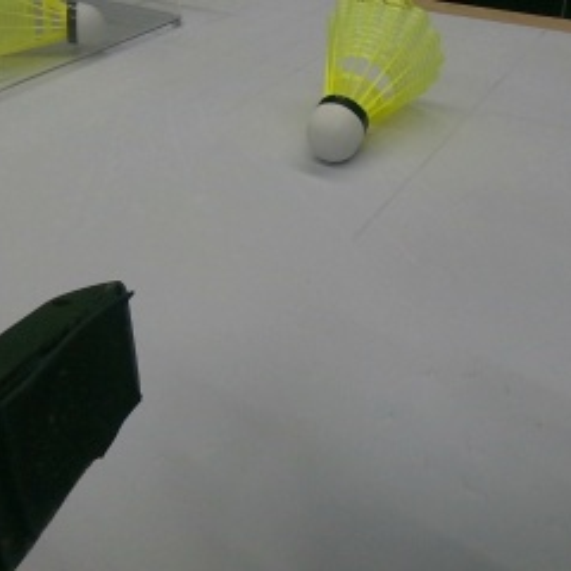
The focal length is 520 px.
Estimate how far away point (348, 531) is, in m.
0.126
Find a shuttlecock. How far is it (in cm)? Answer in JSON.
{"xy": [384, 53], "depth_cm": 24.5}
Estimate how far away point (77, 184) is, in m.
0.241
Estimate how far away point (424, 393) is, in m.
0.155
